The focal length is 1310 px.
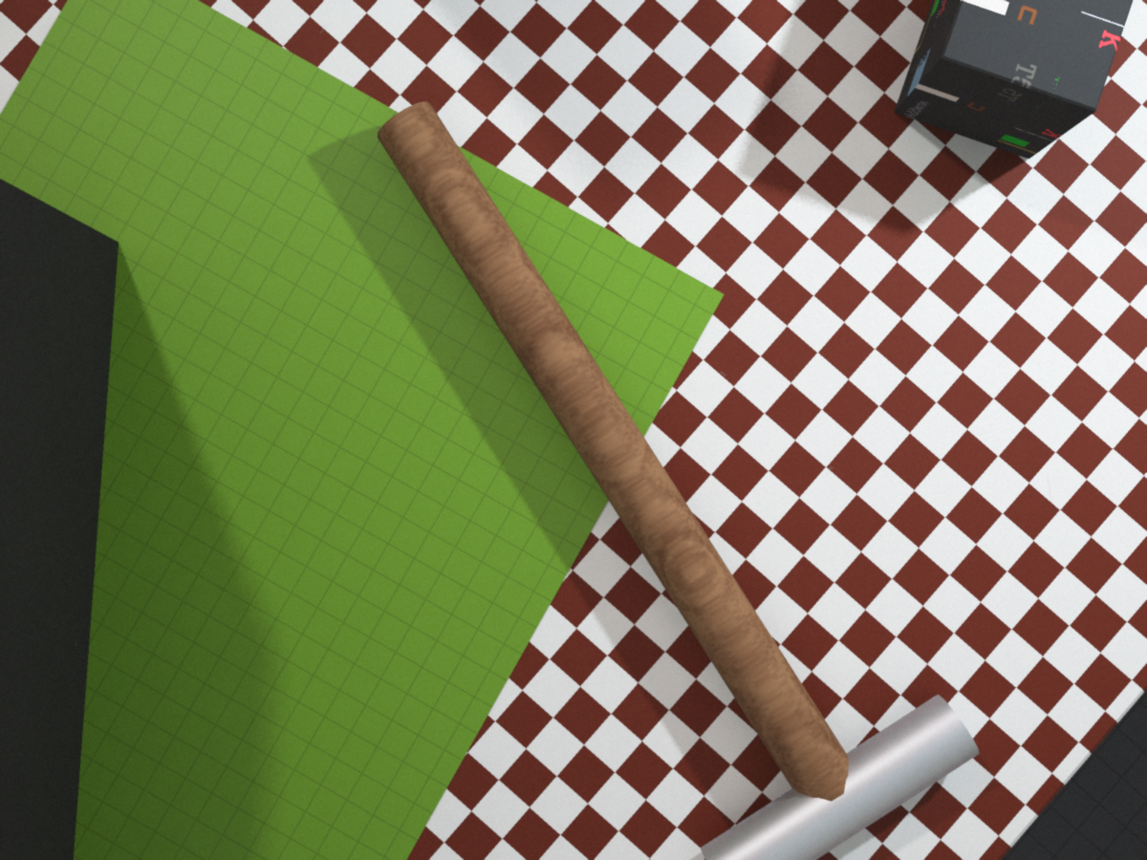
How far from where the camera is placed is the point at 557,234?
52.8 centimetres

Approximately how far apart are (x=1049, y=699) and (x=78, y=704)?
0.385m

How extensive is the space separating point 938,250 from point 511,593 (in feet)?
0.724

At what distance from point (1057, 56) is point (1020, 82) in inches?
0.64

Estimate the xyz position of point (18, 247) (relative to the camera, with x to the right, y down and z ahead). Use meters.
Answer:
(-0.185, -0.061, 0.435)

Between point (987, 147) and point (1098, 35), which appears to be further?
point (987, 147)

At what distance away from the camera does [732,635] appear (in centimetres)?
49.6

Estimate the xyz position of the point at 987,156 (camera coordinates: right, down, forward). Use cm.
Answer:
(16.8, -11.1, 53.0)

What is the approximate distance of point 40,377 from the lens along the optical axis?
0.458 metres

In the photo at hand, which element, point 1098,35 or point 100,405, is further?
point 100,405

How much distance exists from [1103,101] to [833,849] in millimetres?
321

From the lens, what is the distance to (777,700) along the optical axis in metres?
0.495

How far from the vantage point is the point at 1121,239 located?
1.734 ft

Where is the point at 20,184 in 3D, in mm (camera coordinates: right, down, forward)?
(-224, -99, 528)

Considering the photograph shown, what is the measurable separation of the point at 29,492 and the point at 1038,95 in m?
0.382

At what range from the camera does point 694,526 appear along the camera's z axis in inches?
19.78

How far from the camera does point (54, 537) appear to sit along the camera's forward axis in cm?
47.9

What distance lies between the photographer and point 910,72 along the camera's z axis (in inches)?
20.59

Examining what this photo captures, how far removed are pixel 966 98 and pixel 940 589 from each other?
191 millimetres

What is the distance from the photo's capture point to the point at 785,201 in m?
0.529
